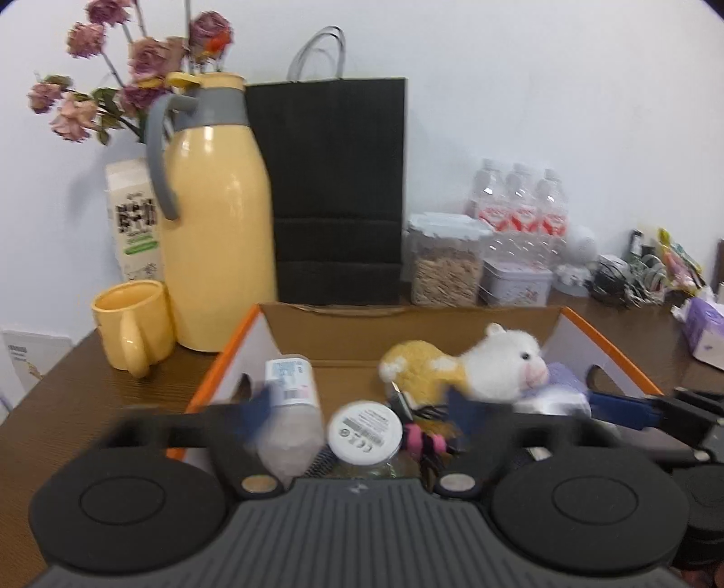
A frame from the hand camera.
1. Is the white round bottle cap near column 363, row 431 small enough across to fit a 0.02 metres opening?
Nope
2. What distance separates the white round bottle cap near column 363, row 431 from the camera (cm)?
Roughly 17 centimetres
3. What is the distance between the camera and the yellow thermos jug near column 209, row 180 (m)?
Roughly 0.29 metres
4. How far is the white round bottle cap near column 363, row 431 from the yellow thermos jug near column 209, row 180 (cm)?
Roughly 27 centimetres
